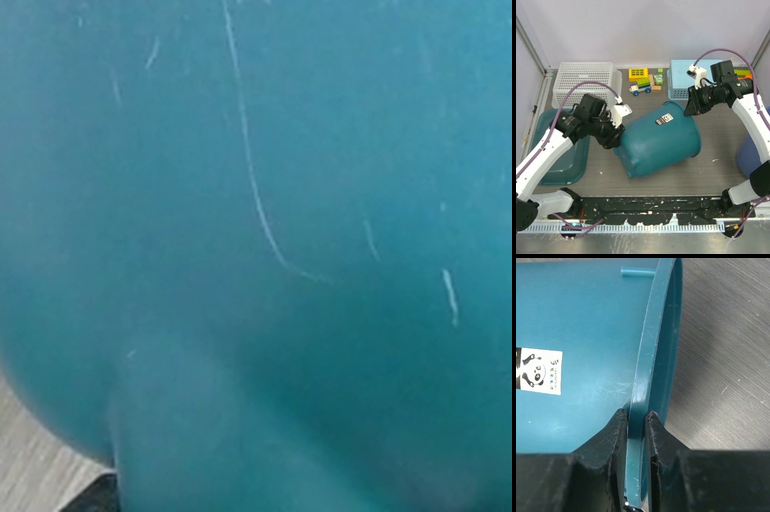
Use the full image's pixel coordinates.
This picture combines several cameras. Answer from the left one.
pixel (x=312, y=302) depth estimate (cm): 10.2
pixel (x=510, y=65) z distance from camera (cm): 9.3
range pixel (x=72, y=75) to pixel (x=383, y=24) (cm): 3.0
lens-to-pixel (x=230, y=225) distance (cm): 10.3
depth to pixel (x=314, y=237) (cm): 10.1
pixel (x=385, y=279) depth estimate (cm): 9.9
